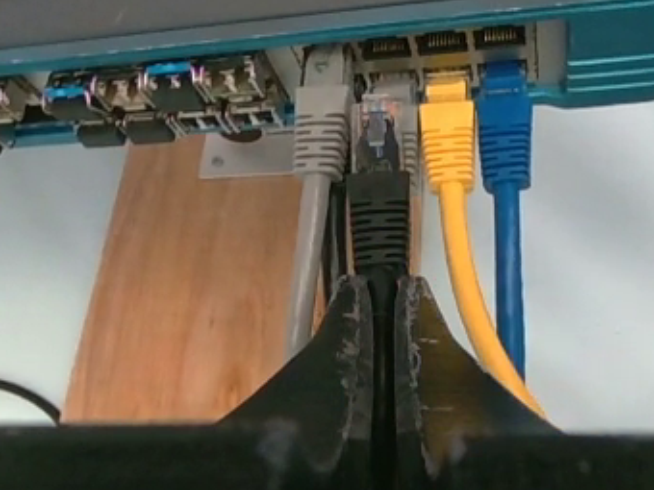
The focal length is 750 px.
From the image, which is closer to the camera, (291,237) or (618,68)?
(618,68)

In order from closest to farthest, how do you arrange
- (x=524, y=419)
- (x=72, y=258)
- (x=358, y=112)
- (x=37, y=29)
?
(x=524, y=419), (x=358, y=112), (x=37, y=29), (x=72, y=258)

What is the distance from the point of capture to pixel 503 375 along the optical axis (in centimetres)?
15.4

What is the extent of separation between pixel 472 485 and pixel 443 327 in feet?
0.256

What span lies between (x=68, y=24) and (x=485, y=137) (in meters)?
0.109

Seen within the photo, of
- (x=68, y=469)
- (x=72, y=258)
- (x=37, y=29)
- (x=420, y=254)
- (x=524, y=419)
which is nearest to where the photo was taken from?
(x=68, y=469)

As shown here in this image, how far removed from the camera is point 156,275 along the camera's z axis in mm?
515

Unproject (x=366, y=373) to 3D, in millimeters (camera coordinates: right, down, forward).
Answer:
(5, 16, 97)

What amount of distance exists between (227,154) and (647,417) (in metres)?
0.321

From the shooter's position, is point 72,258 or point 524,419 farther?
point 72,258

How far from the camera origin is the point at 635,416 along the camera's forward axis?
403 millimetres

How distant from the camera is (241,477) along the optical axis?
0.034m

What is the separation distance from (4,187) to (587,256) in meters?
0.433

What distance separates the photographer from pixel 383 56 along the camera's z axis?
0.186 metres

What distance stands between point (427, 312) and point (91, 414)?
1.350 feet

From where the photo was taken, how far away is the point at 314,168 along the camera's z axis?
17.5 cm

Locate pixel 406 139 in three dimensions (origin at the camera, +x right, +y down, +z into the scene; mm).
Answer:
(20, -26, 181)

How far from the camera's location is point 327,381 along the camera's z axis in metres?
0.092

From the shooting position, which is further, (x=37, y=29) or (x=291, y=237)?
(x=291, y=237)

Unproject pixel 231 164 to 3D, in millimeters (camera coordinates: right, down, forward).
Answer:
(-66, -57, 532)

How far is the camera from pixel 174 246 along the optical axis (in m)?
0.520

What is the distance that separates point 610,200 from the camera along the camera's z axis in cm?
45.3
